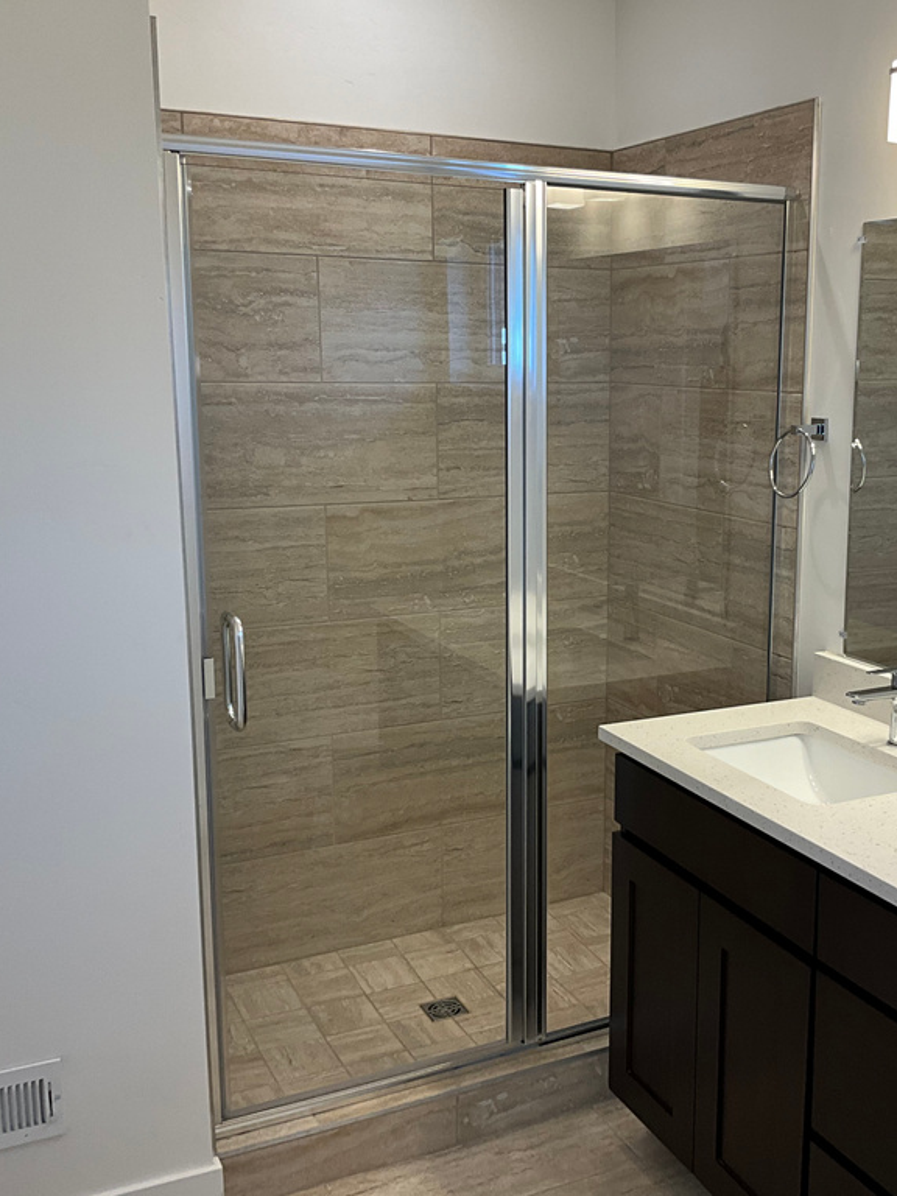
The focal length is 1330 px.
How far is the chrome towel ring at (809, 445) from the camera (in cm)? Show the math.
Edge pixels: (813, 417), (783, 500)
Physical span ≈ 19.1 cm
Span in the image = √((813 − 783)² + (500 − 417)²) = 88 px
Depth = focal length × physical span ÷ span in the image = 1330 × 19.1 ÷ 88 = 288.7 cm
